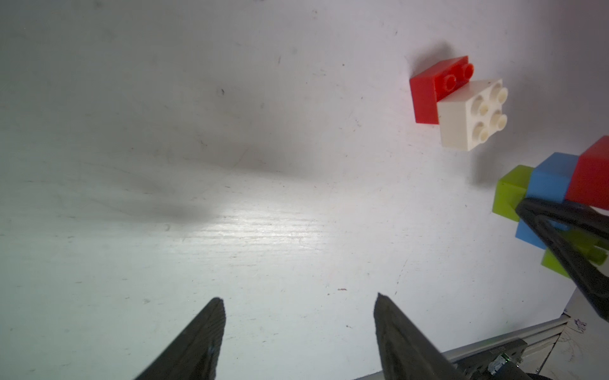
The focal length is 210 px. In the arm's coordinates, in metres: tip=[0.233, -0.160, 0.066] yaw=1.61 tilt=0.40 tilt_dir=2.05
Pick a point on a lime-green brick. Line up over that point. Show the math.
Lime-green brick: pixel (510, 192)
Going straight down, the gripper lands at: (270, 239)
Gap right in the image ≈ 0.205 m
Gap up in the image ≈ 0.017 m
Image right, in the arm's axes = (cos(yaw), sin(yaw)) = (cos(1.61), sin(1.61)) = (-0.039, 0.999)
Image up, in the arm's axes = (-sin(yaw), cos(yaw)) = (-0.999, -0.039)
Move = gap right × image right + gap up × image up = 0.205 × (-0.039, 0.999) + 0.017 × (-0.999, -0.039) = (-0.025, 0.204) m
Target = tip + move = (0.233, -0.160) + (-0.025, 0.204) = (0.208, 0.044) m
Distance to move = √((-0.025)² + 0.204²) = 0.206 m
Lined up already (within 0.02 m)? 0.206 ≥ 0.02, so no
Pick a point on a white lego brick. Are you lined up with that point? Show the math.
White lego brick: pixel (472, 117)
Going straight down, the gripper lands at: (270, 239)
Gap right in the image ≈ 0.121 m
Gap up in the image ≈ 0.075 m
Image right, in the arm's axes = (cos(yaw), sin(yaw)) = (cos(1.61), sin(1.61)) = (-0.039, 0.999)
Image up, in the arm's axes = (-sin(yaw), cos(yaw)) = (-0.999, -0.039)
Move = gap right × image right + gap up × image up = 0.121 × (-0.039, 0.999) + 0.075 × (-0.999, -0.039) = (-0.080, 0.118) m
Target = tip + move = (0.233, -0.160) + (-0.080, 0.118) = (0.153, -0.042) m
Distance to move = √((-0.080)² + 0.118²) = 0.143 m
Lined up (within 0.02 m)? 0.143 ≥ 0.02, so no
